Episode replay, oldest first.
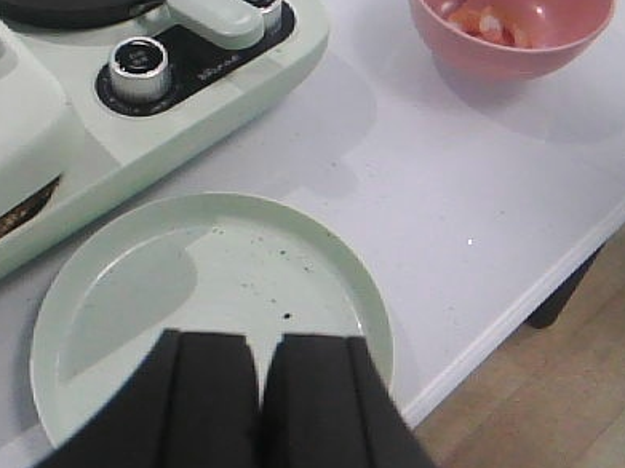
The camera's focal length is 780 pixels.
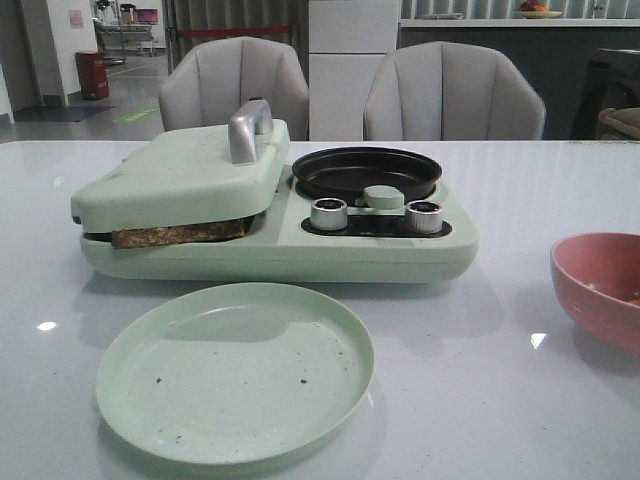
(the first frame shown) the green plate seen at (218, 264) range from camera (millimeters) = 445
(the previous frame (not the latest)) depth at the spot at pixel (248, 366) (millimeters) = 107
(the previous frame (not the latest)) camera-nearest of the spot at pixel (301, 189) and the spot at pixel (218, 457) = spot at pixel (218, 457)
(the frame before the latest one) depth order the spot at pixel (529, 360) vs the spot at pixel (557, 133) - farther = spot at pixel (529, 360)
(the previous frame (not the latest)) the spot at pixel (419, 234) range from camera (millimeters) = 476
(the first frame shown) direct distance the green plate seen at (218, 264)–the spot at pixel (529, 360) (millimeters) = 1000
